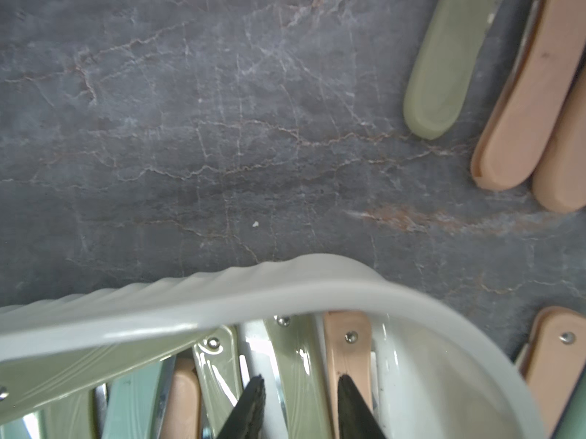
Operator: Is distance camera to the olive fruit knife at pixel [301, 360] smaller than 30 cm? (yes/no)
Robot: Yes
Operator: Quick one: depth of point [536, 49] in centimetres? Roughly is fine. Leave out the unit.
Robot: 9
Operator: i need the depth for point [539, 160]
Use centimetres. Roughly is fine. Leave out the unit.
Robot: 10
Operator: How far is the olive fruit knife at pixel [301, 360] located from point [561, 94] in centimetres? Roughly is fine. Leave out the unit.
Robot: 15
Operator: Can you tell if point [553, 151] is closer to the camera than point [573, 401]? (yes/no)
Robot: Yes
Operator: what depth is point [460, 69] at
Use centimetres. Roughly is fine. Leave out the unit.
Robot: 10
Operator: Point [278, 416] is how far from the camera in centimetres? Roughly is fine. Leave out the unit.
Robot: 12
